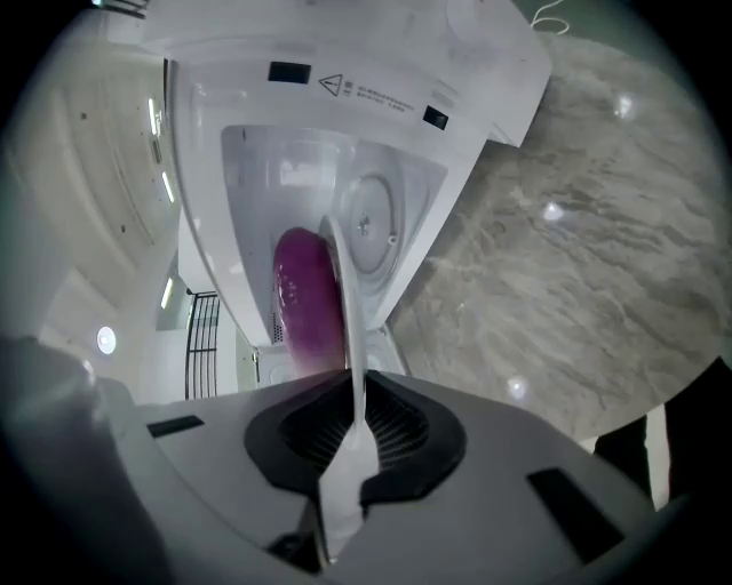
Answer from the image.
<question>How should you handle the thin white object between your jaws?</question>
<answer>Keep a steady, gentle grip and move it slowly so it doesn't slip or knock against anything nearby.</answer>
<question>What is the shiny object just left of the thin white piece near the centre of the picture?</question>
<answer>It looks like a purple eggplant.</answer>
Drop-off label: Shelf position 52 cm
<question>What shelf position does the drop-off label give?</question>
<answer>The label gives a shelf position of 52 cm.</answer>
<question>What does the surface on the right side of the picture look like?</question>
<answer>It is a glossy grey-brown surface with a marble-like veined pattern.</answer>
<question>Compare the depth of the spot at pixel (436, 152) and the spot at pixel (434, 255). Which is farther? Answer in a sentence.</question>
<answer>Between the spot at pixel (436, 152) and the spot at pixel (434, 255), the object deeper in the scene is the spot at pixel (434, 255).</answer>
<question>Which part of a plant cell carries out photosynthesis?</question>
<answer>Photosynthesis takes place in the chloroplasts.</answer>
